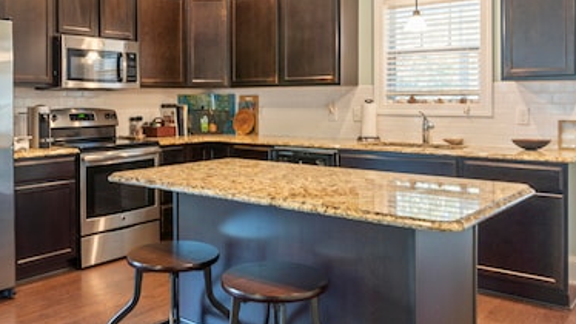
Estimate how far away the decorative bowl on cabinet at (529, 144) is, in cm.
392.8
